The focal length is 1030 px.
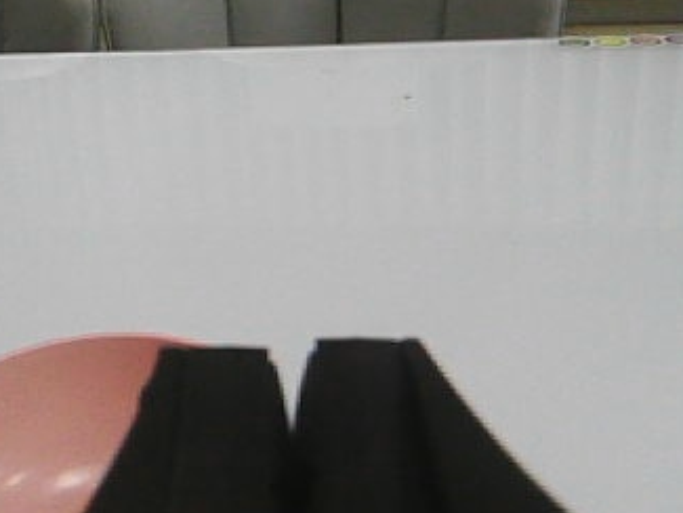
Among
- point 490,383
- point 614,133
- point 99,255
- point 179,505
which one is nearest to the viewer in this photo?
point 179,505

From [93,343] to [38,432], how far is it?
0.04 meters

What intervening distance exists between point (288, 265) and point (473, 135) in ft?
0.68

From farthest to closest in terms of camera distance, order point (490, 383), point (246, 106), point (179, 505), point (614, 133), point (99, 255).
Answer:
point (246, 106), point (614, 133), point (99, 255), point (490, 383), point (179, 505)

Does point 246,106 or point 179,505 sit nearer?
point 179,505

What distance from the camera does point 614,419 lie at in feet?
1.44

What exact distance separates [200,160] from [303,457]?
591 millimetres

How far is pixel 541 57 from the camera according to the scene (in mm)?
832

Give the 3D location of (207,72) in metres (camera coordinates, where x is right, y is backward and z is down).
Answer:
(-0.110, -0.833, -0.150)

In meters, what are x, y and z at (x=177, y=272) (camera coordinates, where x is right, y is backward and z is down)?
(-0.087, -0.548, 0.009)

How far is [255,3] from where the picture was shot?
3.744ft

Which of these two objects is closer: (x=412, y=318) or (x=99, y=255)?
(x=412, y=318)

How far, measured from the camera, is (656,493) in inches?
15.85

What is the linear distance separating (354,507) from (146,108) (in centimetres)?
70.4

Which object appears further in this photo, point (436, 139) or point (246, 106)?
point (246, 106)

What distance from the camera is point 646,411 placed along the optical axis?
444mm

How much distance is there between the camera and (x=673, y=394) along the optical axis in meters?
0.45

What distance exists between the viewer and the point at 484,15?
1071 millimetres

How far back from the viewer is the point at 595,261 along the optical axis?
1.809 feet

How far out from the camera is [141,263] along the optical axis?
0.56 metres

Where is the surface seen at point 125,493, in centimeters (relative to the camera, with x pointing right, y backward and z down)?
(-1.8, -8.7, 1.9)

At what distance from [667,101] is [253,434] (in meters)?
0.70

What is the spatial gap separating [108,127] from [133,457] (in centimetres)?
66.8
